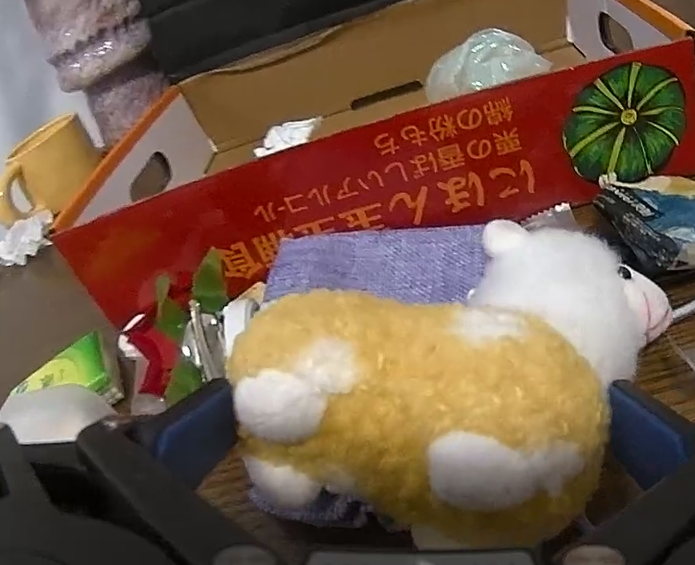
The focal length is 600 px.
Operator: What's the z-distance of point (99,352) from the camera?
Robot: 28.5 cm from the camera.
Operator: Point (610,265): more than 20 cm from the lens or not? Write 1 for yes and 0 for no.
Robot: 0
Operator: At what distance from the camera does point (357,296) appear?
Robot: Maybe 14.0 cm.
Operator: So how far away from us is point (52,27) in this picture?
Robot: That's 54.2 cm.
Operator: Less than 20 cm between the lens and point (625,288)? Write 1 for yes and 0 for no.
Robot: 1
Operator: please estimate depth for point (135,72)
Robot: It's about 60.3 cm away.
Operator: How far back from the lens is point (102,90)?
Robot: Estimated at 60.0 cm.
